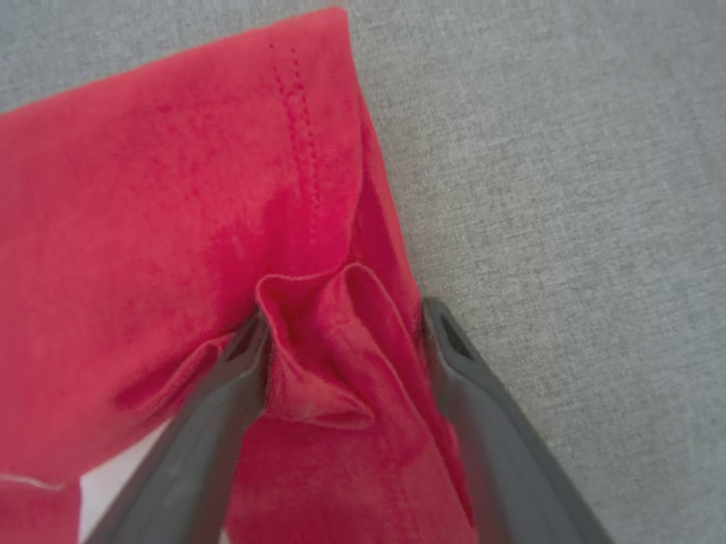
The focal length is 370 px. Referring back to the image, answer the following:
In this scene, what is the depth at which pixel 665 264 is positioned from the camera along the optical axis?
0.331 feet

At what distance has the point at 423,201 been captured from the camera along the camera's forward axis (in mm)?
106

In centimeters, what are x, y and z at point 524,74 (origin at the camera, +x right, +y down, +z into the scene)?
(4.8, -5.8, 11.2)

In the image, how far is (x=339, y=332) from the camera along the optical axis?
0.096 m

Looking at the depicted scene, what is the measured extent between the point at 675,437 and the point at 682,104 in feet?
0.316

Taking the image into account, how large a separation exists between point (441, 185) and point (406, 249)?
0.021m

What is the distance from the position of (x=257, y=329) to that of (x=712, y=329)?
0.124 m

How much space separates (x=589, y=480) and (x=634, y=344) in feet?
0.126

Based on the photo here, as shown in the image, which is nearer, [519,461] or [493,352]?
[519,461]

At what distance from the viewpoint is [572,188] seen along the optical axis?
10.5 centimetres

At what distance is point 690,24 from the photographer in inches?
4.54

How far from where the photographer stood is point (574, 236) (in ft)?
0.338

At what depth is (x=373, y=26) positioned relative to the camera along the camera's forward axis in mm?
117

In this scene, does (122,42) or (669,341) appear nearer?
(669,341)

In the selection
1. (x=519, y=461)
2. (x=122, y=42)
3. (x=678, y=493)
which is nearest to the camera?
(x=519, y=461)

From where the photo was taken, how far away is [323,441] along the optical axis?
9.9 cm

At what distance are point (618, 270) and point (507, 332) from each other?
3.5cm

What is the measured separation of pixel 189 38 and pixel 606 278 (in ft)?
0.468

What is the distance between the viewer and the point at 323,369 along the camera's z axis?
99mm

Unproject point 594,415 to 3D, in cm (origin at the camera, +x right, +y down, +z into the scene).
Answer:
(6.3, 3.8, 9.6)

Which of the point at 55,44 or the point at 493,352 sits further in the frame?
the point at 55,44

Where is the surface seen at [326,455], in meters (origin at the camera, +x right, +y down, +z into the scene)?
(-0.010, 0.050, 0.097)

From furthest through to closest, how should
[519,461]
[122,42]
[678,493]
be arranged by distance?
[122,42]
[678,493]
[519,461]
